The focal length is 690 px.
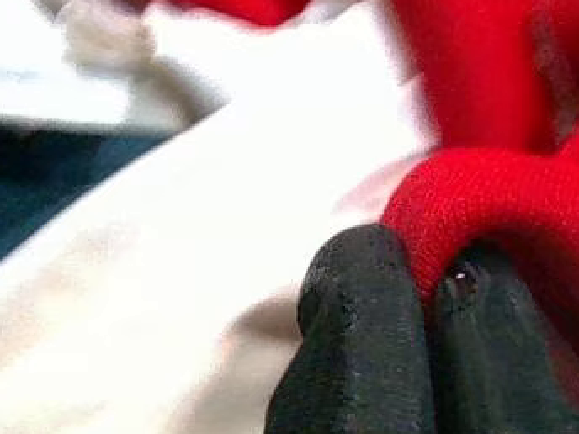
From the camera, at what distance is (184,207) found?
139mm

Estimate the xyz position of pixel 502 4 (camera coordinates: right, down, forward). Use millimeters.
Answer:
(51, -51, 158)

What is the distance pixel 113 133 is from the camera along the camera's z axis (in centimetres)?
18.1

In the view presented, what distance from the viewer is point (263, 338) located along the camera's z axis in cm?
11.7

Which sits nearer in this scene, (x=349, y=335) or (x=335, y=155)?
(x=349, y=335)

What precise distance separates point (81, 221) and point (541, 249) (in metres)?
0.088

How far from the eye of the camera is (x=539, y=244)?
0.083 m

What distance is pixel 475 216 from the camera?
8.3 cm

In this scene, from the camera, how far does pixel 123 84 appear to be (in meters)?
0.185

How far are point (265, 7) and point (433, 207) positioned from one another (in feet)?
0.479

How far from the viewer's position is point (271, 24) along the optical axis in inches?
8.32

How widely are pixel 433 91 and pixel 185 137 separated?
55mm

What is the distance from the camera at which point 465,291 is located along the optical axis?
0.245ft

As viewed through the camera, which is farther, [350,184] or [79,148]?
[79,148]

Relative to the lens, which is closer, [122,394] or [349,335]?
[349,335]

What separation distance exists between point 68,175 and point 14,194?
0.015 meters

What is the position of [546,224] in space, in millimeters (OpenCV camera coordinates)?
(32, 1, 83)

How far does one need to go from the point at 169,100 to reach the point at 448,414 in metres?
0.134

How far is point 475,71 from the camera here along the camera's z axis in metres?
0.146

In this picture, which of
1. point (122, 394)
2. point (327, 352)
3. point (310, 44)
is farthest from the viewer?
point (310, 44)

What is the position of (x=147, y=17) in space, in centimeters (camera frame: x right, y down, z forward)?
(-4.0, -5.7, 20.0)

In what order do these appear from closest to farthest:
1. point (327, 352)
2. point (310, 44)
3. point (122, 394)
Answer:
point (327, 352), point (122, 394), point (310, 44)
